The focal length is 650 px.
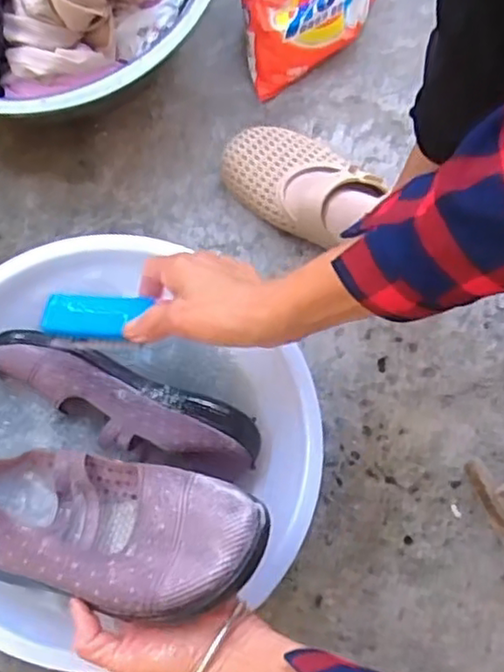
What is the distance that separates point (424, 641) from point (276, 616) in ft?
0.430

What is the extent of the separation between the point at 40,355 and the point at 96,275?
8.9 centimetres

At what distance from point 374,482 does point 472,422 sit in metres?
0.113

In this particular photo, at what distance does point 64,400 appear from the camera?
54.4 centimetres

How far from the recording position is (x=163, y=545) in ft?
1.322

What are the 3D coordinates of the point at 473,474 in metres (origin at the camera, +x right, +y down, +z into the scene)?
(0.197, 0.127, 0.612)

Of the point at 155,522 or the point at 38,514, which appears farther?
the point at 38,514

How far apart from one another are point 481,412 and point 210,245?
315 mm

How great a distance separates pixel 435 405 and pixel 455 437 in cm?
3.4

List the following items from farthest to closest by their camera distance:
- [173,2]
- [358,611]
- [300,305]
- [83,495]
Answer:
[173,2] → [358,611] → [83,495] → [300,305]

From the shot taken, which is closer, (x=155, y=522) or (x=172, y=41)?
(x=155, y=522)

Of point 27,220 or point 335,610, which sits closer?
point 335,610

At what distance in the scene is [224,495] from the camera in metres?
0.403

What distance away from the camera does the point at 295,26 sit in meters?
0.698

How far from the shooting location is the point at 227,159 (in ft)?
2.205

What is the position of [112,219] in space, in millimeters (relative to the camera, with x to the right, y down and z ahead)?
(-152, -123, 685)

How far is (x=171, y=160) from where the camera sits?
0.708 metres

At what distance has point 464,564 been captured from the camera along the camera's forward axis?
611 millimetres

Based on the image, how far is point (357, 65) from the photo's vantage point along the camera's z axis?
74.9 centimetres

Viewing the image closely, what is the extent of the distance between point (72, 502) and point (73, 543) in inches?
1.39

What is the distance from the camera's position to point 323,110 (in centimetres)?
73.3

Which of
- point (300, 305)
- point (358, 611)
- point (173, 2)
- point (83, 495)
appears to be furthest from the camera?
point (173, 2)

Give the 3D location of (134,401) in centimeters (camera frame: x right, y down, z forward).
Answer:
(-10.2, 5.6, 54.1)
